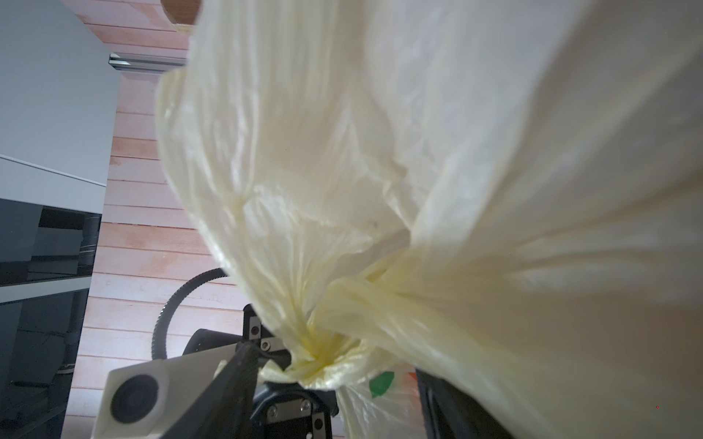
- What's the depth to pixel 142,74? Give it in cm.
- I'd estimate 76.4 cm.
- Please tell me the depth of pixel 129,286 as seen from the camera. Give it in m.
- Close to 0.708 m.
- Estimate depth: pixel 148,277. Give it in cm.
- Looks like 71.1 cm.
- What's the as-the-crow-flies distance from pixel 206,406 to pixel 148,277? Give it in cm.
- Just about 83.0 cm.
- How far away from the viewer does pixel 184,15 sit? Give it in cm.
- Looks like 11.0 cm.
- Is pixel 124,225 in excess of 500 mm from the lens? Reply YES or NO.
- YES
